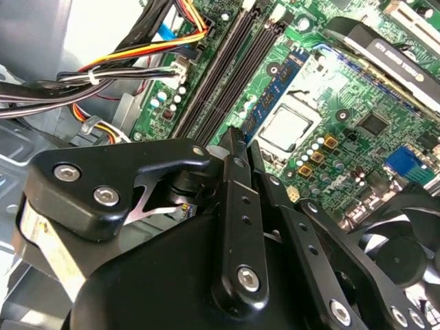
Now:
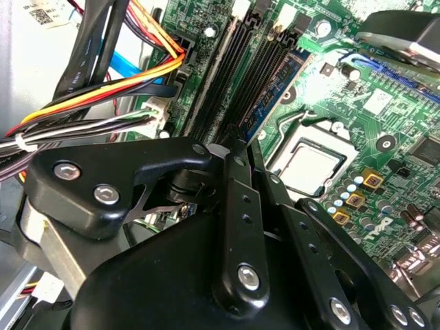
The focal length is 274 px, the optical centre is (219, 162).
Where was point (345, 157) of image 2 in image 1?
[312, 122]
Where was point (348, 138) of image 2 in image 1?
[315, 107]
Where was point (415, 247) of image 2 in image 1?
[360, 202]
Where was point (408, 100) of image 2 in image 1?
[359, 83]
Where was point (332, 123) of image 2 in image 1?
[305, 95]
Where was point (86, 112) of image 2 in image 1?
[135, 62]
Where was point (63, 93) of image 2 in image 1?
[125, 45]
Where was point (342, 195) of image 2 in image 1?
[307, 152]
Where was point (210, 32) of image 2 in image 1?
[225, 17]
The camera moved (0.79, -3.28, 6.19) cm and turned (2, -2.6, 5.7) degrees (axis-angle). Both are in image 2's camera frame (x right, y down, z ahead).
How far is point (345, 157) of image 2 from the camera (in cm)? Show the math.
In image 1: (312, 122)
Lens distortion: small
Without the rotation = (312, 122) rotated by (-2, 2.6, -5.7) degrees = (322, 121)
Disparity in y = 121 - 157 = -36 px
Pixels from centre = 121 - 162 = -41 px
Depth = (focal length * move down - pixels from centre * move ahead) / disparity = (274 * (-3.28) - (-41) * 6.19) / (-36) = (-898.72 - (-253.79)) / (-36) = -644.93 / (-36) = 17.9 cm
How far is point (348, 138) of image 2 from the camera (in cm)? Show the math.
In image 1: (315, 107)
Lens distortion: small
Without the rotation = (315, 107) rotated by (-2, 2.6, -5.7) degrees = (323, 106)
Disparity in y = 106 - 138 = -32 px
Pixels from centre = 106 - 162 = -56 px
Depth = (focal length * move down - pixels from centre * move ahead) / disparity = (274 * (-3.28) - (-56) * 6.19) / (-32) = (-898.72 - (-346.64)) / (-32) = -552.08 / (-32) = 17.3 cm
